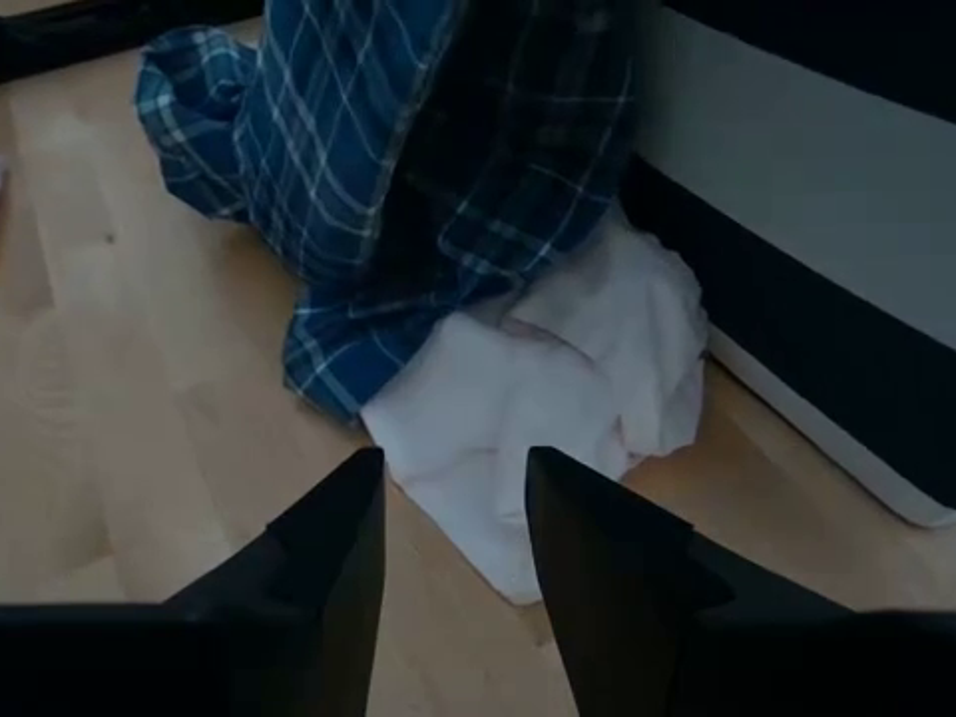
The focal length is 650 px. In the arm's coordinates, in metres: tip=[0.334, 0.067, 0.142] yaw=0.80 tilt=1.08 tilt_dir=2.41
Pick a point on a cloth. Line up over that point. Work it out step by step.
Cloth: pixel (568, 375)
Spot straight below the gripper: (459, 697)
Gap right in the picture ≈ 0.047 m
Gap up in the picture ≈ 0.098 m
Picture right, in the arm's axes = (cos(yaw), sin(yaw)) = (cos(0.80), sin(0.80)) = (0.697, 0.717)
Picture up, in the arm's axes = (-sin(yaw), cos(yaw)) = (-0.717, 0.697)
Move = gap right × picture right + gap up × picture up = 0.047 × (0.697, 0.717) + 0.098 × (-0.717, 0.697) = (-0.038, 0.102) m
Goal = tip + move = (0.334, 0.067) + (-0.038, 0.102) = (0.296, 0.169) m
Distance to move = √((-0.038)² + 0.102²) = 0.109 m
Lined up before moving (within 0.02 m)? 0.109 ≥ 0.02, so no
